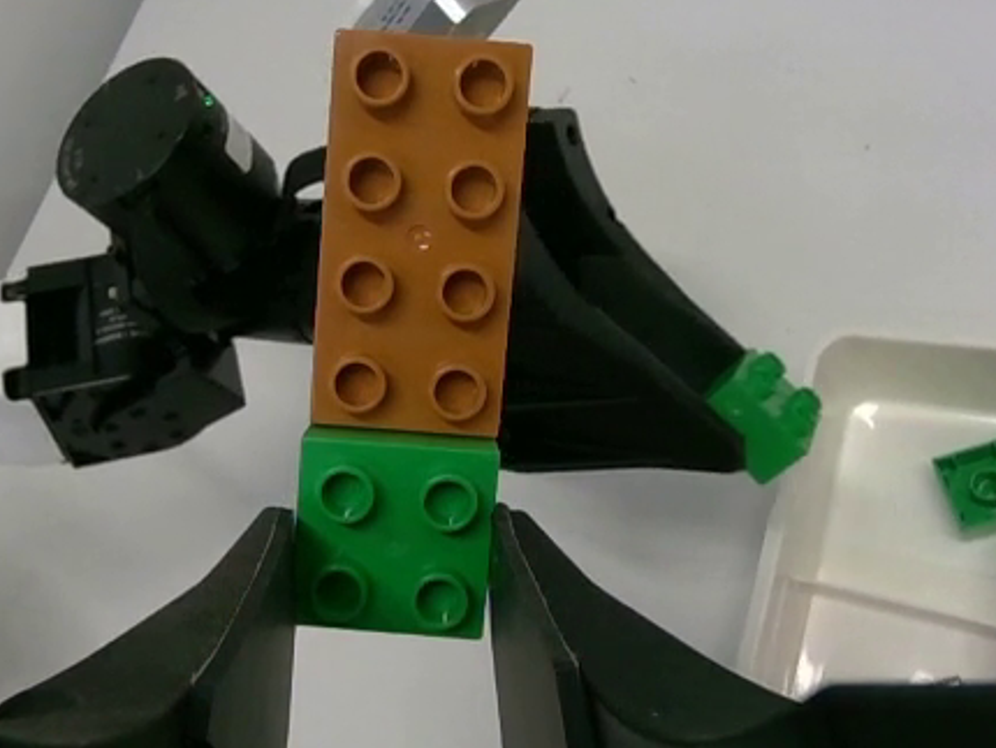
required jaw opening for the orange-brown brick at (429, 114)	30 mm.
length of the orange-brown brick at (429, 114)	61 mm.
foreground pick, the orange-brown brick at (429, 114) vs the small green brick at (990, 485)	The orange-brown brick.
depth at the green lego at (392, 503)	143 mm.
